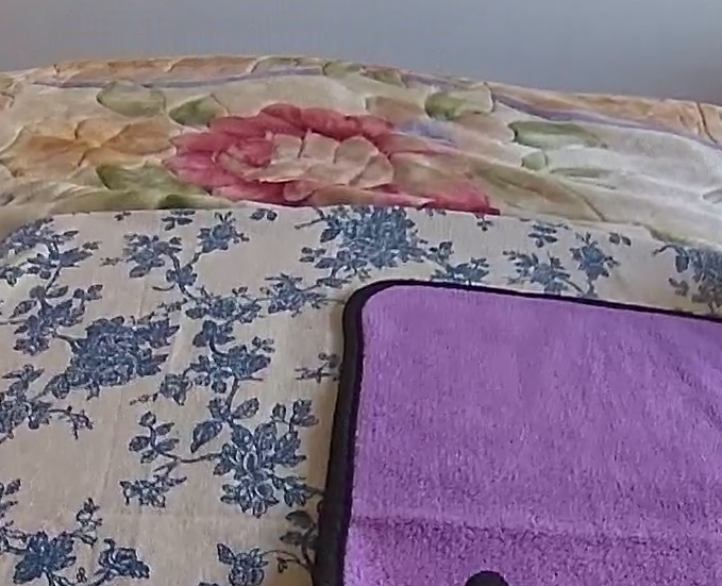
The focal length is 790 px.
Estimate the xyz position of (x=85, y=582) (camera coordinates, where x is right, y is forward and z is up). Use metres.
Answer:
(-0.087, 0.221, -0.084)

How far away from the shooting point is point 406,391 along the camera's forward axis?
0.32 m

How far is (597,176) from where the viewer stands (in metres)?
0.73

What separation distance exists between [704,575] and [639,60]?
1.59 meters

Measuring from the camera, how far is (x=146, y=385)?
0.32m

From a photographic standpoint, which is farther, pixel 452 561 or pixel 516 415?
pixel 516 415

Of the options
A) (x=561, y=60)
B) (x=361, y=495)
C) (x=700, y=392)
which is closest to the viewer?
(x=361, y=495)

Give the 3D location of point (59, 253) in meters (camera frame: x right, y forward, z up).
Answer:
(-0.174, 0.435, 0.028)

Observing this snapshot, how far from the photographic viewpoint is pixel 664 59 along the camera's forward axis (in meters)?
1.61

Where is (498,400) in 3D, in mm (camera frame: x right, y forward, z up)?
(57, 323, -44)

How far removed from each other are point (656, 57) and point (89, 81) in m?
1.25

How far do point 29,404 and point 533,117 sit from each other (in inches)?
25.79

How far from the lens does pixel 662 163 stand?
765 mm

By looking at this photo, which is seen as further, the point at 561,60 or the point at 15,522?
the point at 561,60

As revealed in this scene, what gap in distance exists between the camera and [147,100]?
0.78m

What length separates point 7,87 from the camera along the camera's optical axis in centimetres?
79.4

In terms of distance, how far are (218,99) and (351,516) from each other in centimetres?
61.1

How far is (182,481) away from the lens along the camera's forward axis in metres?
0.27

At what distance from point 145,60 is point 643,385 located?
74.0 centimetres

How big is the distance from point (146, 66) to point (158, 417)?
0.68 meters

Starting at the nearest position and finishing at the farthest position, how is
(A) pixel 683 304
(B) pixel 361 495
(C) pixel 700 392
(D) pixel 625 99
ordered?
(B) pixel 361 495 → (C) pixel 700 392 → (A) pixel 683 304 → (D) pixel 625 99

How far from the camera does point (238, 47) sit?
5.288 feet

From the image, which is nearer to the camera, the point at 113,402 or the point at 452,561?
the point at 452,561
